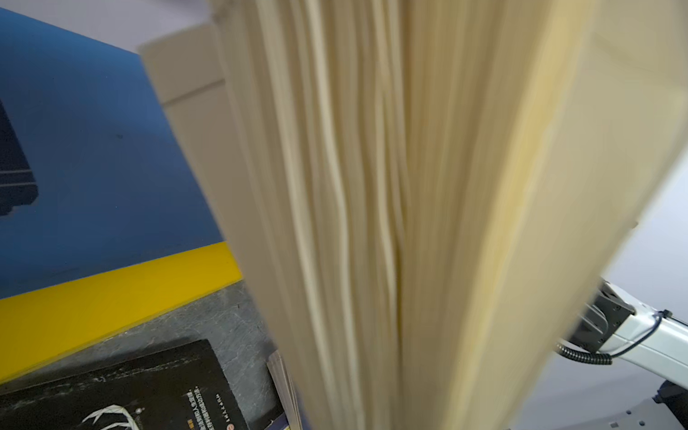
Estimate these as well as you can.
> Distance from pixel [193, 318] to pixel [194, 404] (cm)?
9.6 cm
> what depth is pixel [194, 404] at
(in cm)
29.4 cm
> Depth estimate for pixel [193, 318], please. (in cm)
36.8 cm
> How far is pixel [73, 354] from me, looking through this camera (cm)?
28.3 cm
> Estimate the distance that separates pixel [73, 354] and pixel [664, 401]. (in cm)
62.7 cm
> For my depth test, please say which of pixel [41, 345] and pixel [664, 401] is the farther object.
pixel [664, 401]
